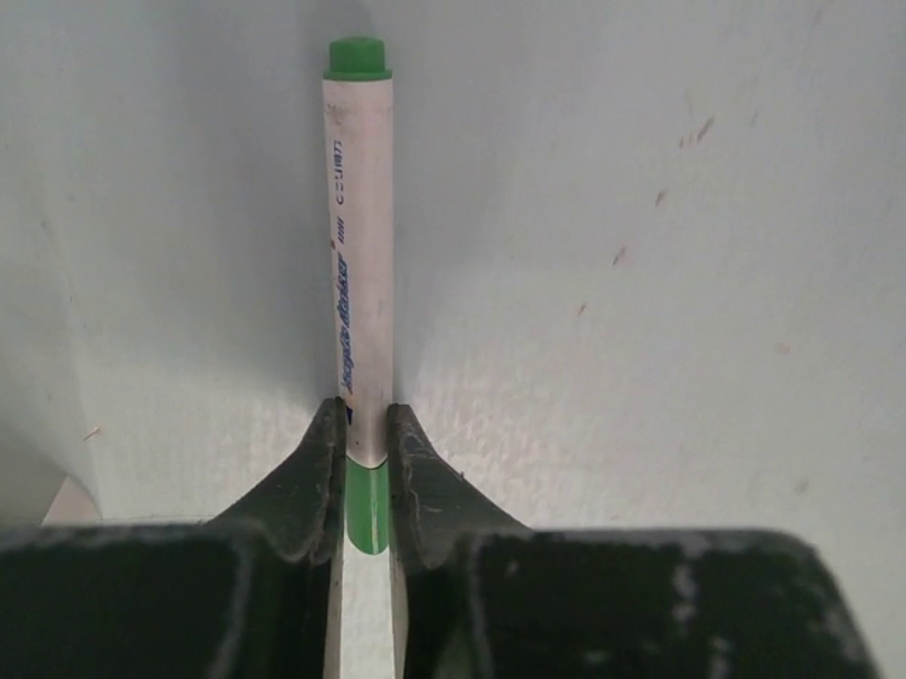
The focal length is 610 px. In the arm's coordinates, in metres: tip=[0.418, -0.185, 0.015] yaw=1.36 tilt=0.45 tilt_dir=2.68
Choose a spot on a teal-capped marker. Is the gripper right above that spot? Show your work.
Teal-capped marker: at (358, 88)
Where the gripper would land: (373, 407)
Gap right in the image ≈ -0.003 m
Gap up in the image ≈ 0.075 m
Image right, in the arm's axes = (cos(yaw), sin(yaw)) = (cos(1.36), sin(1.36)) = (0.209, 0.978)
Image up, in the arm's axes = (-sin(yaw), cos(yaw)) = (-0.978, 0.209)
Move = gap right × image right + gap up × image up = -0.003 × (0.209, 0.978) + 0.075 × (-0.978, 0.209) = (-0.074, 0.013) m
Goal = tip + move = (0.418, -0.185) + (-0.074, 0.013) = (0.344, -0.172) m
Length of the move = √((-0.074)² + 0.013²) = 0.075 m
Lined up (within 0.02 m)? 0.075 ≥ 0.02, so no
